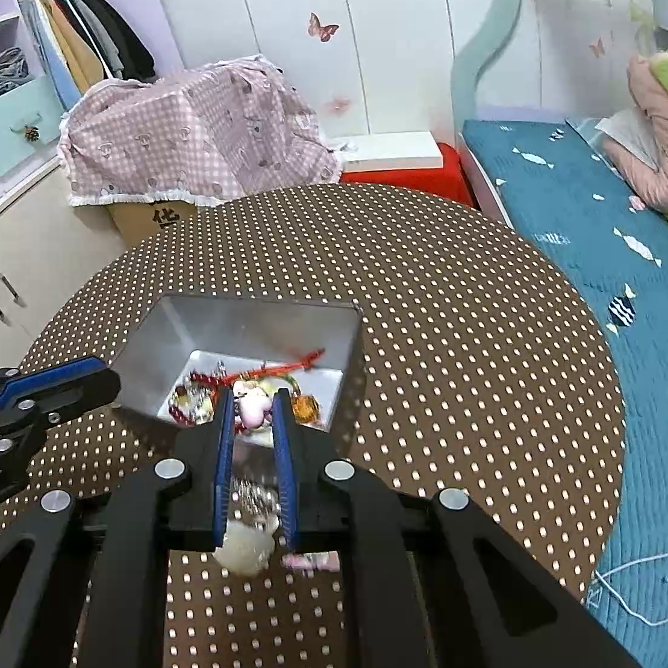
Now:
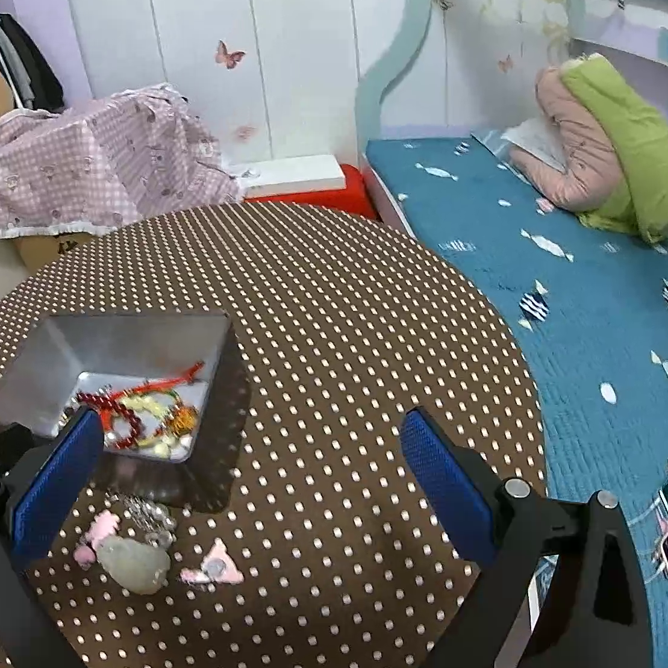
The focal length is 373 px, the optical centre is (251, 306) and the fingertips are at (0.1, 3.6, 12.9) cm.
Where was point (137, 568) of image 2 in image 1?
[240, 550]
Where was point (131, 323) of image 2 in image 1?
[250, 307]
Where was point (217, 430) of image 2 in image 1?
[340, 423]
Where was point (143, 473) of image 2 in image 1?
[255, 458]
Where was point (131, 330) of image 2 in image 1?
[249, 313]
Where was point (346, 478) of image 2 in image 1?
[449, 476]
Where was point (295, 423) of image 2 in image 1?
[406, 417]
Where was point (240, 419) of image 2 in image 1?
[355, 410]
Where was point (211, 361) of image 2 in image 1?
[338, 353]
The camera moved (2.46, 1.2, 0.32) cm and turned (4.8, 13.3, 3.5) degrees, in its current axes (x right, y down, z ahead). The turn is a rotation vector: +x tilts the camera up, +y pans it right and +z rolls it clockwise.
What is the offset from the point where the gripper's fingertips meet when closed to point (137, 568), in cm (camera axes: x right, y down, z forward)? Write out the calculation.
Same point in image 1: (240, 550)
Lens distortion: too large to triangulate
Depth by eye ≈ 15.2 cm
Right of the camera ≈ -5.9 cm
Down from the camera ≈ 13.7 cm
Offset = (right, down, depth) − fingertips = (-5.9, 13.7, 15.2) − (0.1, 3.6, 12.9) = (-6.0, 10.1, 2.3) cm
Between the fingers? no
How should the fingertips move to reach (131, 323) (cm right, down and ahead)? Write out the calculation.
Same point in image 1: (250, 307)
Lens distortion: too large to triangulate
Depth by eye ≈ 22.8 cm
Right of the camera ≈ -7.6 cm
Down from the camera ≈ 1.1 cm
Offset = (right, down, depth) − fingertips = (-7.6, 1.1, 22.8) − (0.1, 3.6, 12.9) = (-7.7, -2.5, 9.9) cm
Between the fingers? no
